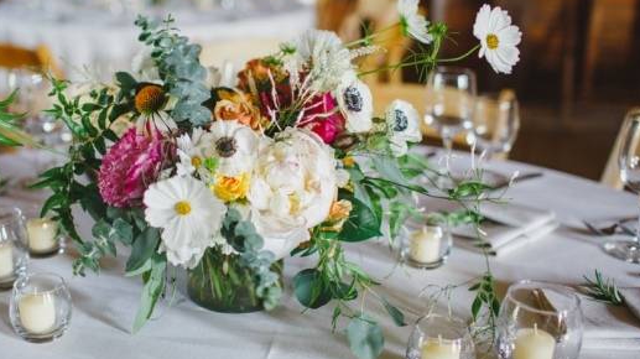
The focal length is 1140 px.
Compare the glass vase with the stemmed glass at 451,105: which one is closer to the camera? Answer: Weighing the glass vase against the stemmed glass at 451,105 for camera distance, the nearer is the glass vase.
Range to the spot at pixel 412,240, in centimeters? Round it. Answer: Along the camera's viewing axis, the spot at pixel 412,240 is 142 cm out.
In the actual world, the stemmed glass at 451,105 is how far from the glass vase at 225,284, in centimeters? Round it. Answer: A string stretched from the stemmed glass at 451,105 to the glass vase at 225,284 would measure 63 cm.
In this picture, how far from the camera is the white votive candle at 534,350, in centimeters? Round it. Answer: From the viewpoint of this photo, the white votive candle at 534,350 is 116 cm away.
What's the camera depth reading for the clear glass votive holder at 539,333, in centimeters? Round it. Answer: The distance from the camera to the clear glass votive holder at 539,333 comes out to 116 cm.
How far back from the lens is the spot at pixel 329,102, in centimeters? Round it. Answer: The depth of the spot at pixel 329,102 is 121 cm.
What's the depth to the spot at pixel 341,77, in centimeters? Round it. Answer: Looking through the camera, the spot at pixel 341,77 is about 120 cm away.
